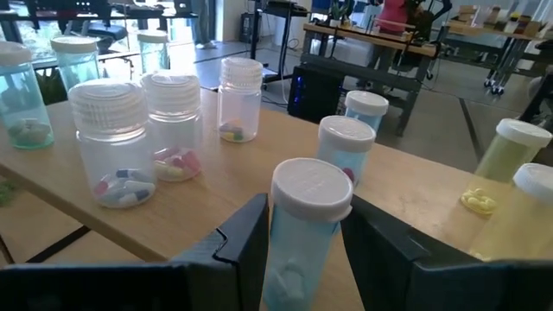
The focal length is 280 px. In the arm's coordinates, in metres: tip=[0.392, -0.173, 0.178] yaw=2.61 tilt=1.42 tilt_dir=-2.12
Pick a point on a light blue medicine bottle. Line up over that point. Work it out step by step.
Light blue medicine bottle: at (304, 226)
Where the gripper would land: (308, 203)
Gap right in the image ~ -0.005 m
Gap up in the image ~ -0.023 m
Image right, in the arm's axes = (cos(yaw), sin(yaw)) = (cos(2.61), sin(2.61)) = (-0.862, 0.507)
Image up, in the arm's axes = (-sin(yaw), cos(yaw)) = (-0.507, -0.862)
Move = gap right * image right + gap up * image up = -0.005 * (-0.862, 0.507) + (-0.023) * (-0.507, -0.862) = (0.016, 0.017) m
Target = tip + move = (0.392, -0.173) + (0.016, 0.017) = (0.408, -0.156) m
Length of the move = sqrt(0.016**2 + 0.017**2) = 0.023 m
Lined up to begin with (within 0.02 m)? 0.023 >= 0.02, so no
